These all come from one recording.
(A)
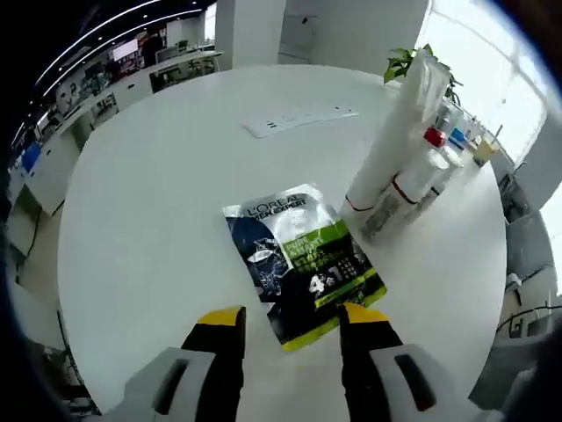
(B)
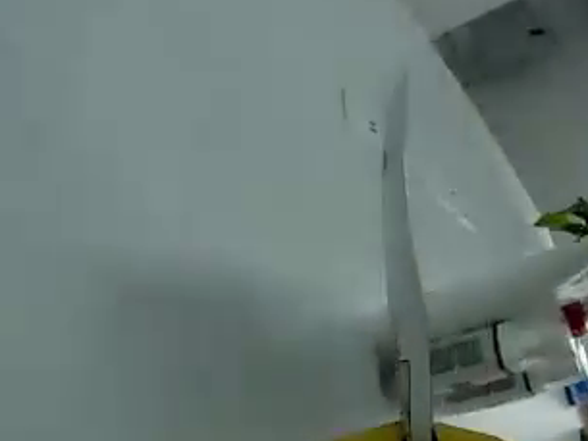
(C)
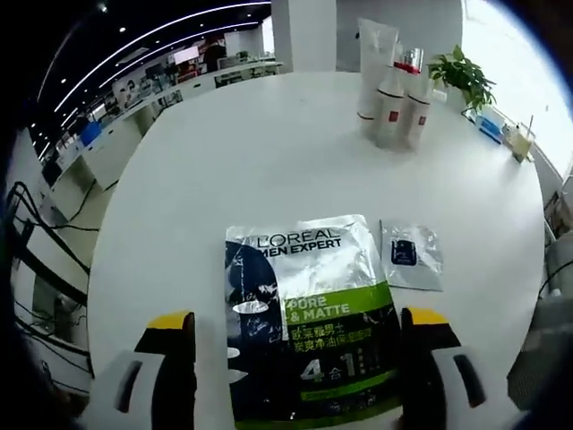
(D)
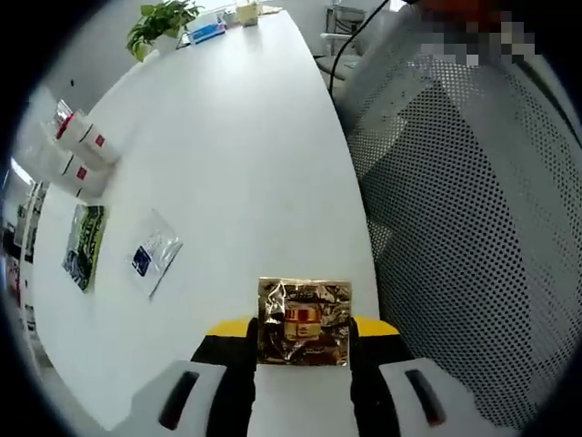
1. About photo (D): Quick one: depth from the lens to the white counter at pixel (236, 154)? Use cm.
16.0
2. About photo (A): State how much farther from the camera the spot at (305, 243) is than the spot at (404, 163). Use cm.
6.2
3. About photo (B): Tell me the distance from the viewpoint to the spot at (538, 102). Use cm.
241.2
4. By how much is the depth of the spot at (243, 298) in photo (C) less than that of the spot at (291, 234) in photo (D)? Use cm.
2.1
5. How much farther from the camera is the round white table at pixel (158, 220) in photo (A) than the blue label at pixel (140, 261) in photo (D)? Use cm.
5.0
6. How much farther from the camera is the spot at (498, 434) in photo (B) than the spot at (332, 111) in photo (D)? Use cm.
15.6
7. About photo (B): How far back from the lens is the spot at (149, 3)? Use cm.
20.4
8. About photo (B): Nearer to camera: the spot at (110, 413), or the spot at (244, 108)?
spot at (110, 413)
